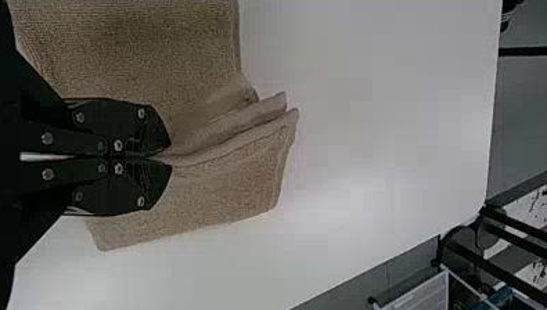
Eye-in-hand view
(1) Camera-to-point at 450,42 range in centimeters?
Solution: 41.5
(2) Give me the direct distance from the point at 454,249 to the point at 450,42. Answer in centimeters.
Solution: 187.5
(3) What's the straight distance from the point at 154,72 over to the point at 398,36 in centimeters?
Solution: 29.8
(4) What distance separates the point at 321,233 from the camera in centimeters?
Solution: 42.4
